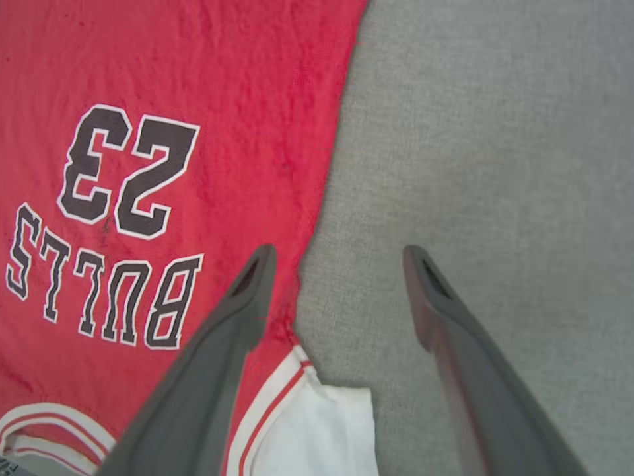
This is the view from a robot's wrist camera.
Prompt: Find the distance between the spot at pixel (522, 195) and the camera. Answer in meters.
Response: 0.179

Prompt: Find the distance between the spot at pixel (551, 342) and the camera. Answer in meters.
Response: 0.177

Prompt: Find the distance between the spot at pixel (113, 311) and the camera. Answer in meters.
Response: 0.218

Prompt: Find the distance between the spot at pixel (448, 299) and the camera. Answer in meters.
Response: 0.085

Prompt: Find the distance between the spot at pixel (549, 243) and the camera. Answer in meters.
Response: 0.177

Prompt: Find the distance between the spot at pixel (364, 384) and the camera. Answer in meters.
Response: 0.193

